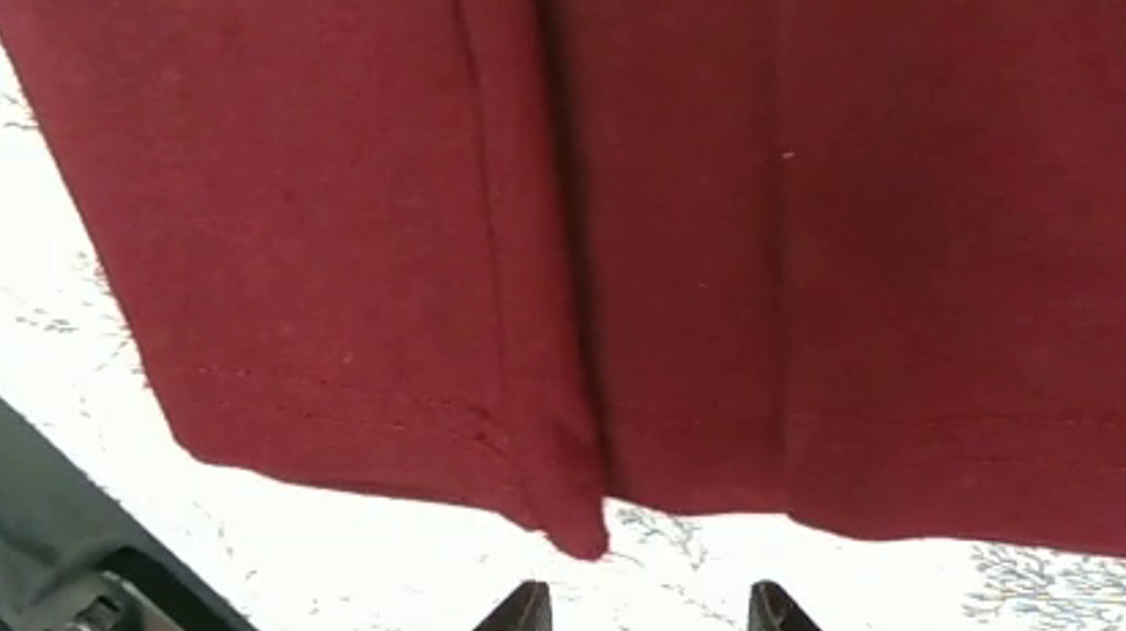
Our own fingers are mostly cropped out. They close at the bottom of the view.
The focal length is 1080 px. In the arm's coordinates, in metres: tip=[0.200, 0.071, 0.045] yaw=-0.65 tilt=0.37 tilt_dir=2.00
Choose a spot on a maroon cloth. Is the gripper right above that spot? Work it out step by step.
Maroon cloth: at (993, 167)
Where the gripper would land: (716, 459)
Offset right in the image ≈ 0.033 m
Offset up in the image ≈ 0.055 m
Image right, in the arm's axes = (cos(yaw), sin(yaw)) = (cos(-0.65), sin(-0.65)) = (0.796, -0.605)
Image up, in the arm's axes = (-sin(yaw), cos(yaw)) = (0.605, 0.796)
Move = offset right × image right + offset up × image up = 0.033 × (0.796, -0.605) + 0.055 × (0.605, 0.796) = (0.060, 0.024) m
Goal = tip + move = (0.200, 0.071) + (0.060, 0.024) = (0.260, 0.095) m
Distance to move = √(0.060² + 0.024²) = 0.065 m
Lined up (within 0.02 m)? 0.065 ≥ 0.02, so no
